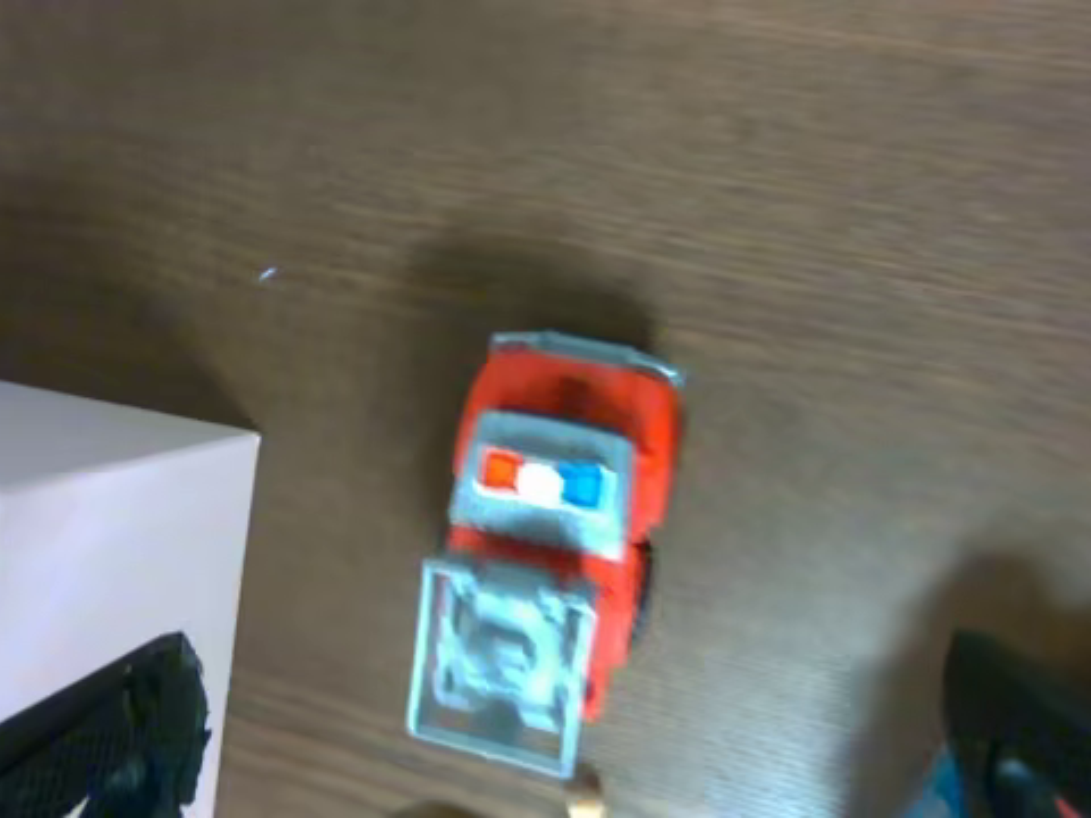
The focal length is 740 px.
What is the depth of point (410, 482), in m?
0.25
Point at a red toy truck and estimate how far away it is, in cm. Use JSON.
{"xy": [537, 580], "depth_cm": 16.1}
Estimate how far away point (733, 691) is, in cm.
23.6
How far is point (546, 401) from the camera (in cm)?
19.0
